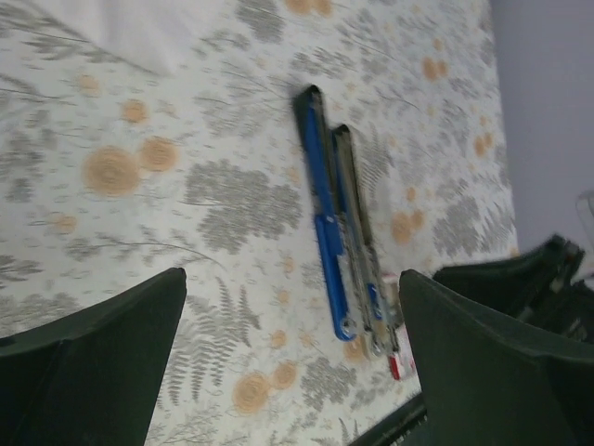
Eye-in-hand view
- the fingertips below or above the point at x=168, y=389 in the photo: above
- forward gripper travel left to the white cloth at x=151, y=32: 21 cm
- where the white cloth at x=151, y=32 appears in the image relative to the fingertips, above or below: above
